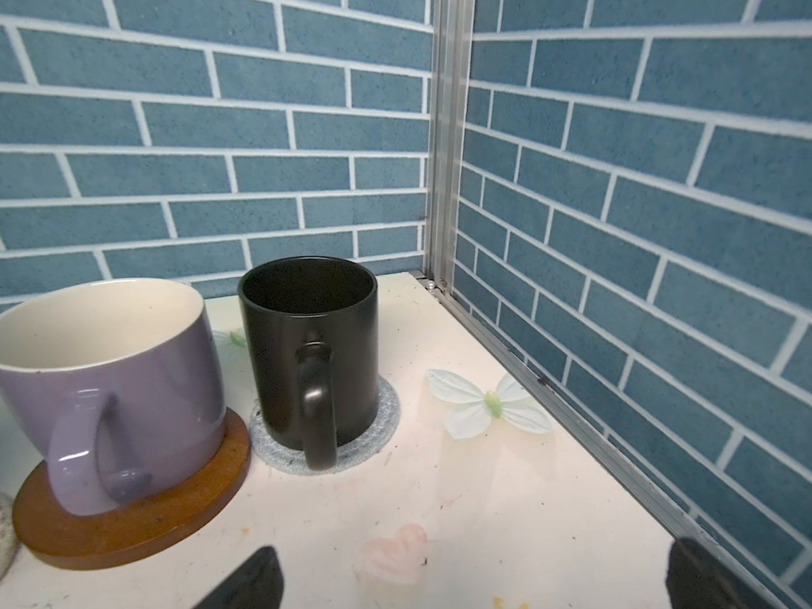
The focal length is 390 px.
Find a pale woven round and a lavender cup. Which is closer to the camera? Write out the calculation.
Pale woven round: pixel (284, 458), depth ≈ 25.7 cm
Lavender cup: pixel (137, 359), depth ≈ 18.0 cm
Depths: 18.0 < 25.7
Answer: lavender cup
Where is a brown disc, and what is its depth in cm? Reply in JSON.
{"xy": [114, 537], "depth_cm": 20.0}
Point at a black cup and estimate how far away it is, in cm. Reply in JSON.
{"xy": [307, 298], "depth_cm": 28.5}
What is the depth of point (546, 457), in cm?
29.0
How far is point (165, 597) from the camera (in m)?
0.189
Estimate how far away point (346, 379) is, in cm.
24.4
